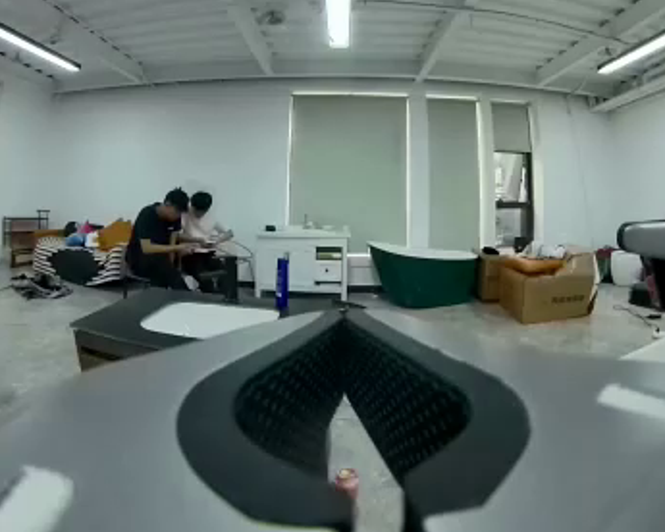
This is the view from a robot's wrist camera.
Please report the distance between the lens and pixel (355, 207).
roughly 3.78 m
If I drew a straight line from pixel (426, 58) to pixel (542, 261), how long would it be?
roughly 2.58 m
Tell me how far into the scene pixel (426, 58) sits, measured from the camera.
roughly 2.66 m
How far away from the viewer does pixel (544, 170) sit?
roughly 3.49 m
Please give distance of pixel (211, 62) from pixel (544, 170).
roughly 5.03 m
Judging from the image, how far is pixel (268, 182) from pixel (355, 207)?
roughly 1.20 m
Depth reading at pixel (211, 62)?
roughly 3.08 m
